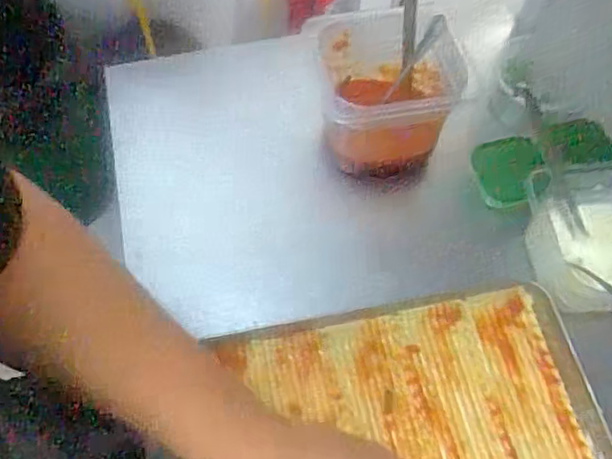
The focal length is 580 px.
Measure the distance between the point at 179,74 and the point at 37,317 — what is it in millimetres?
502

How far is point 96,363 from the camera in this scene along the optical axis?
32.8 cm

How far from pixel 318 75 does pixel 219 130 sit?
0.522 ft

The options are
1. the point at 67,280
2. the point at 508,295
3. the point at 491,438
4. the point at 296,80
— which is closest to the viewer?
the point at 67,280

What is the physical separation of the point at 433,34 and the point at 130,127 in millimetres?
402

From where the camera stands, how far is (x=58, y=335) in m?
0.317

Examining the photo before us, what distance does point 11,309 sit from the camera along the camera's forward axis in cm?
30.5

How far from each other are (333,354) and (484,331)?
0.532ft

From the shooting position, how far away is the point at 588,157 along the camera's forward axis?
621mm

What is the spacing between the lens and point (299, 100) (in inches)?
28.98

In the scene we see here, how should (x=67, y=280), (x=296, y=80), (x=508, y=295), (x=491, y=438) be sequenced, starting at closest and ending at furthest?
1. (x=67, y=280)
2. (x=491, y=438)
3. (x=508, y=295)
4. (x=296, y=80)

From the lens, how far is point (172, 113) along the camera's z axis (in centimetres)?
76.2

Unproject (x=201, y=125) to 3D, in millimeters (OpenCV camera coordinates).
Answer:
(-140, -139, 775)

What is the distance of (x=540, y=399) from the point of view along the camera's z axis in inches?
23.01

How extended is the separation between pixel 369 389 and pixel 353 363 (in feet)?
0.098

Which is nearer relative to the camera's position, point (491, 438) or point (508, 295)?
point (491, 438)

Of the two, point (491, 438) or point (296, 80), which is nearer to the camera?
point (491, 438)

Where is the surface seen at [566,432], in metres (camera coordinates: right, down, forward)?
(0.254, 0.199, 0.567)

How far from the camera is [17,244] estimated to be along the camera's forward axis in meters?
0.303

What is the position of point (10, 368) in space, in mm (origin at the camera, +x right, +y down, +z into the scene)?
(-154, 73, 302)

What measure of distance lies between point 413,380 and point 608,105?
468 millimetres

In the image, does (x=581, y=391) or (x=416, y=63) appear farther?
(x=416, y=63)

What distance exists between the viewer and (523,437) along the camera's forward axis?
0.567 metres
